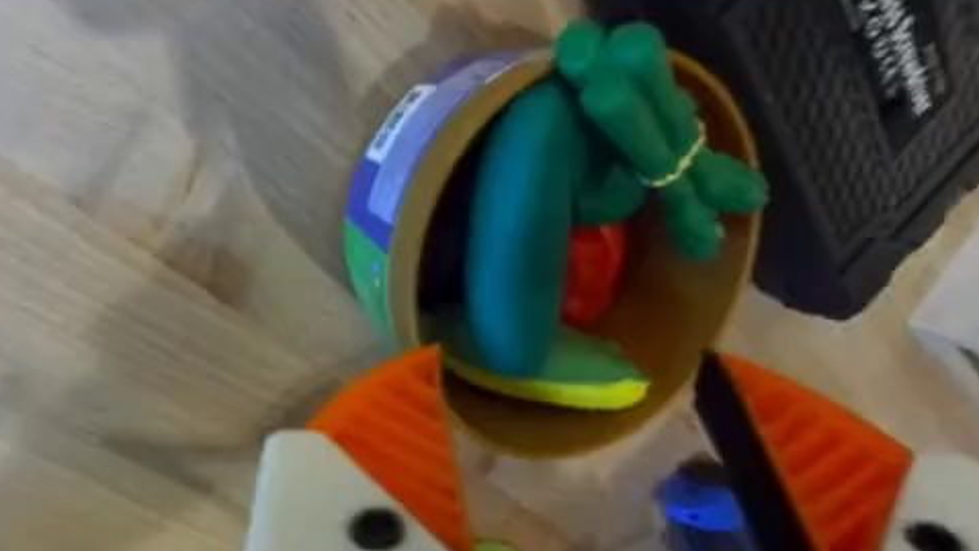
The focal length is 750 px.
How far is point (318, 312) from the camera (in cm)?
31.6
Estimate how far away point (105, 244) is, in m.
0.273
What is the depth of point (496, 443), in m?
0.260
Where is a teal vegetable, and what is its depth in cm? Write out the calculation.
Pixel: (519, 222)
Edges: (494, 371), (547, 81)
Size in the image = √((547 − 494)² + (371 − 81)²) = 295 px
True size ≈ 9.1 cm
Depth = focal length × true size ÷ size in the image = 750 × 9.1 ÷ 295 = 23.1 cm
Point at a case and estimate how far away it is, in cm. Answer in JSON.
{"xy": [855, 99], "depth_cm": 31.2}
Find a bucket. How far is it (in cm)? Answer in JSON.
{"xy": [400, 214], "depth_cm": 22.4}
